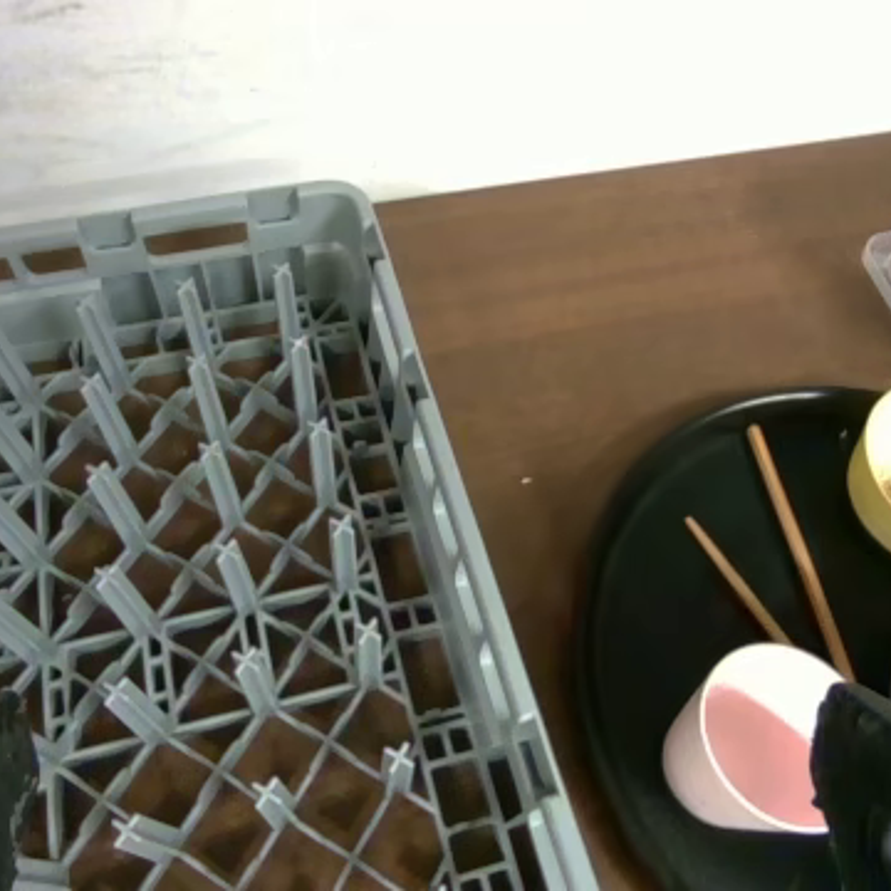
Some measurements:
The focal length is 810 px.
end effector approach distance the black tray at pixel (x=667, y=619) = 291 millimetres
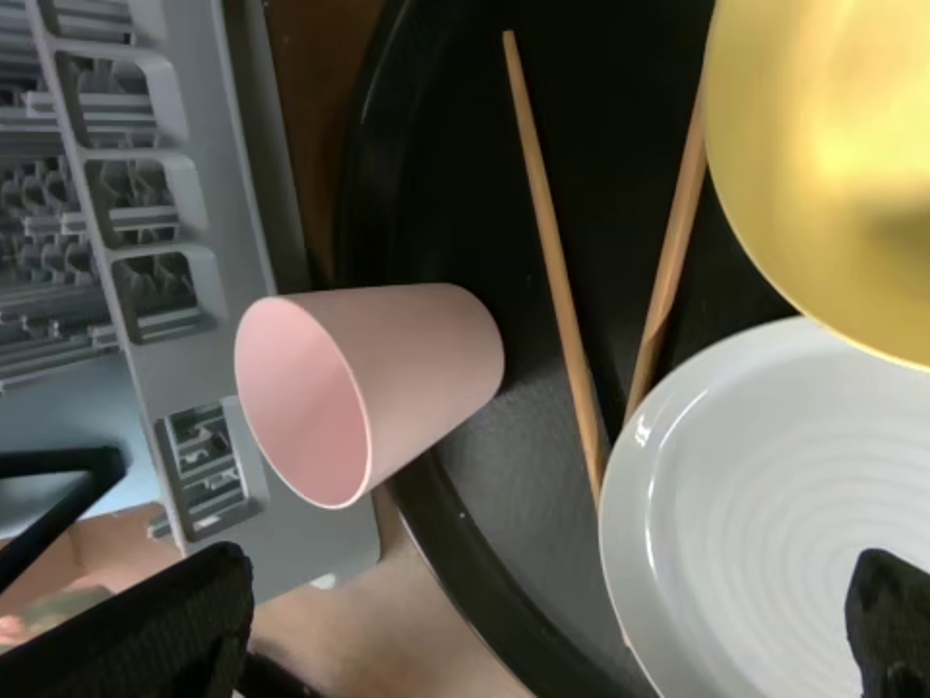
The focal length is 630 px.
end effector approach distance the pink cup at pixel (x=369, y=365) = 110 millimetres
